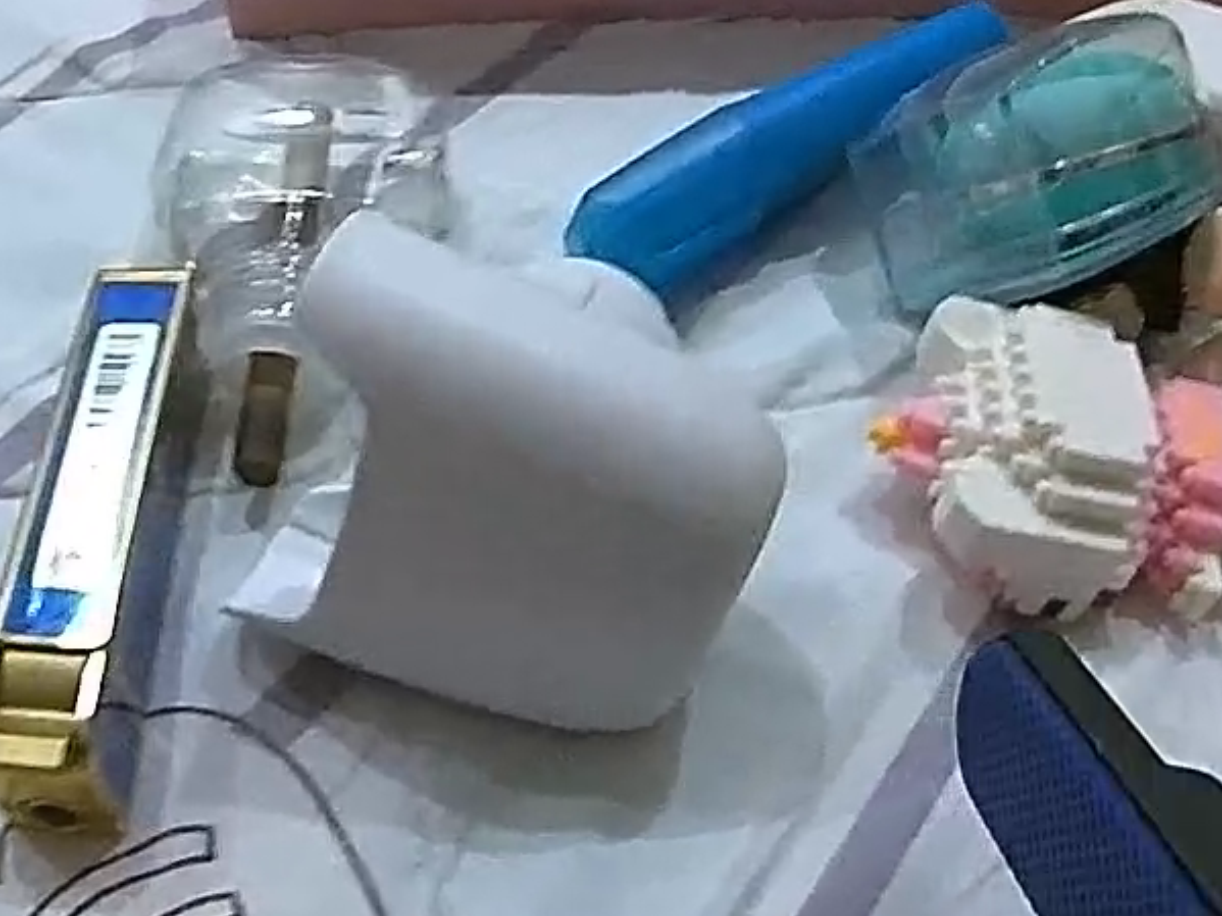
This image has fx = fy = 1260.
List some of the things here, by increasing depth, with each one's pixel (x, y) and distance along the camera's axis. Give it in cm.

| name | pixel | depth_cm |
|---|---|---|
| white curved plastic object | [553, 515] | 12.5 |
| clear glass bulb | [262, 156] | 21.9 |

